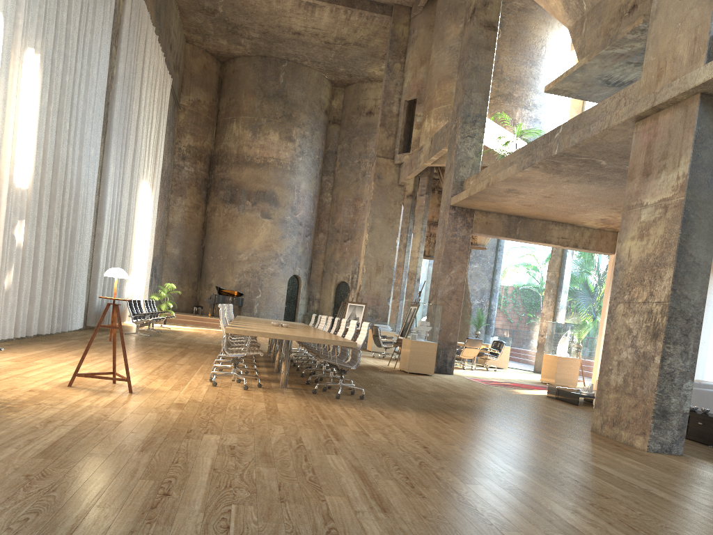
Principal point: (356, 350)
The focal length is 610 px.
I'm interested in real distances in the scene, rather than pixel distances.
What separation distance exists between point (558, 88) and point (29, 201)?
33.1 feet

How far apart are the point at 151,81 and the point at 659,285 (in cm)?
1657

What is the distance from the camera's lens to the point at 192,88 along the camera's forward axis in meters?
25.9

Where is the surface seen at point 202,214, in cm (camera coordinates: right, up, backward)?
(-688, 606, -2741)

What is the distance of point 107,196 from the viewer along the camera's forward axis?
14.6 meters

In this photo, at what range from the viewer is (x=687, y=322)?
21.7 ft

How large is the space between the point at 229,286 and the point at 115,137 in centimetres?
1202

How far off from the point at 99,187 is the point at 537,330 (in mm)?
29937

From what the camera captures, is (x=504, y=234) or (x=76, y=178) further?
(x=504, y=234)

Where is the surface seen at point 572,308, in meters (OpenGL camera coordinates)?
(13.22, 2.58, -37.53)

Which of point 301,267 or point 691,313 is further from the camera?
point 301,267

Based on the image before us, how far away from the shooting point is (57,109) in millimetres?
10467

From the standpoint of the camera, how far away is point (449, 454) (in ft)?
17.2

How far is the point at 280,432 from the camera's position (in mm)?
5322

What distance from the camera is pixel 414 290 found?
20.2 meters

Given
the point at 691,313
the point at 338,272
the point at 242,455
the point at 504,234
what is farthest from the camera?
the point at 338,272

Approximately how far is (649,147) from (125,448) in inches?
260

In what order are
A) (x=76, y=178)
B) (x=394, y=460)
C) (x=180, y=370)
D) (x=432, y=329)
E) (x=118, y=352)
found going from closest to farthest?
(x=394, y=460) → (x=180, y=370) → (x=118, y=352) → (x=76, y=178) → (x=432, y=329)

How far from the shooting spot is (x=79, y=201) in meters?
12.1

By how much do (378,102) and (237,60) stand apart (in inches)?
249

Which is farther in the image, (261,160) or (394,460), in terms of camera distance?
(261,160)

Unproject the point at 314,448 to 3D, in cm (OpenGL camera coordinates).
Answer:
(-33, -78, -483)

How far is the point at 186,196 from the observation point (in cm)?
2637
